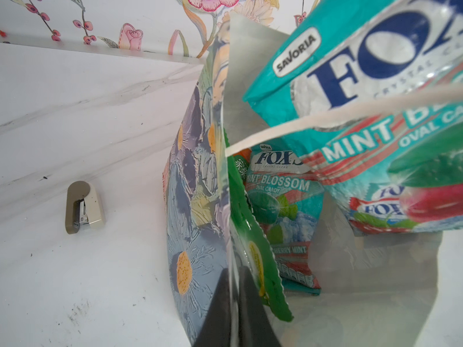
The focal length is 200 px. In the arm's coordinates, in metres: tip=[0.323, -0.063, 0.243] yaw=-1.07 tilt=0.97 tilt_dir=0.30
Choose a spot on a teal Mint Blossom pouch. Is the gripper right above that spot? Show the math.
Teal Mint Blossom pouch: pixel (397, 120)
Spot straight below the gripper: (191, 277)
Error right in the image ≈ 0.056 m
Error up in the image ≈ 0.057 m
Image right, in the arm's axes = (cos(yaw), sin(yaw)) = (cos(-1.07), sin(-1.07)) = (0.480, -0.877)
Image up, in the arm's axes = (-sin(yaw), cos(yaw)) = (0.877, 0.480)
Move = error right × image right + error up × image up = 0.056 × (0.480, -0.877) + 0.057 × (0.877, 0.480) = (0.077, -0.022) m
Target = tip + move = (0.323, -0.063) + (0.077, -0.022) = (0.400, -0.085) m
Length of the move = √(0.077² + (-0.022)²) = 0.080 m
Lined up (within 0.02 m)? 0.080 ≥ 0.02, so no
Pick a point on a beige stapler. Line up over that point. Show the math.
Beige stapler: pixel (84, 207)
Spot straight below the gripper: (191, 277)
Error right in the image ≈ -0.157 m
Error up in the image ≈ 0.082 m
Image right, in the arm's axes = (cos(yaw), sin(yaw)) = (cos(-1.07), sin(-1.07)) = (0.480, -0.877)
Image up, in the arm's axes = (-sin(yaw), cos(yaw)) = (0.877, 0.480)
Move = error right × image right + error up × image up = -0.157 × (0.480, -0.877) + 0.082 × (0.877, 0.480) = (-0.003, 0.177) m
Target = tip + move = (0.323, -0.063) + (-0.003, 0.177) = (0.320, 0.114) m
Length of the move = √((-0.003)² + 0.177²) = 0.177 m
Lined up before moving (within 0.02 m)? 0.177 ≥ 0.02, so no
